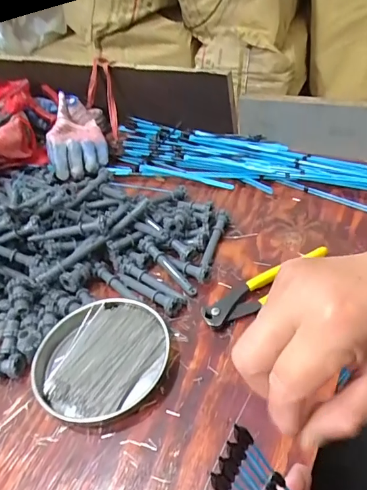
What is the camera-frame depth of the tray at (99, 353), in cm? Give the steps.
Opposite edges: (32, 361), (167, 361)
Physical span across the view ≈ 13.4 cm
Apparent span = 167 − 32 = 135 px
Focal length ≈ 420 px
Depth = focal length × physical span ÷ apparent span = 420 × 13.4 ÷ 135 = 41.7 cm
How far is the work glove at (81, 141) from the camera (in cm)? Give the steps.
Opposite edges: (63, 92), (63, 181)
Physical span across the view ≈ 15.0 cm
Apparent span = 181 − 92 = 89 px
Depth = focal length × physical span ÷ apparent span = 420 × 15.0 ÷ 89 = 70.8 cm
